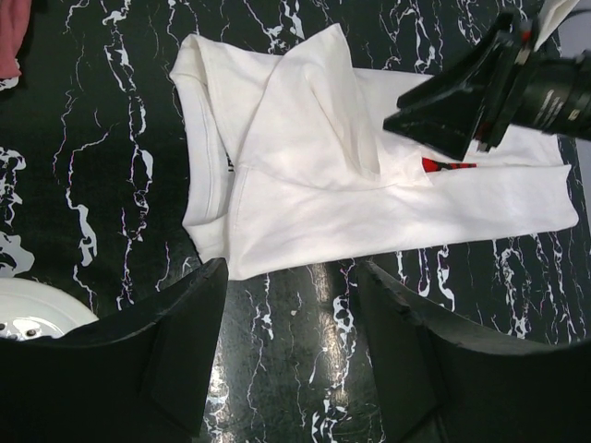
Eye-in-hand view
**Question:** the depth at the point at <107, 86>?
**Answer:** 32.4cm

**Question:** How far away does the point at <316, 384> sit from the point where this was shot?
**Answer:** 39.2cm

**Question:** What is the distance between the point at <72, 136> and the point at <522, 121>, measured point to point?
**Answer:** 38.0cm

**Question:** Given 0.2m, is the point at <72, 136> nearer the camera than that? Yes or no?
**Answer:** no

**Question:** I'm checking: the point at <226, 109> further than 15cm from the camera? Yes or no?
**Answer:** yes

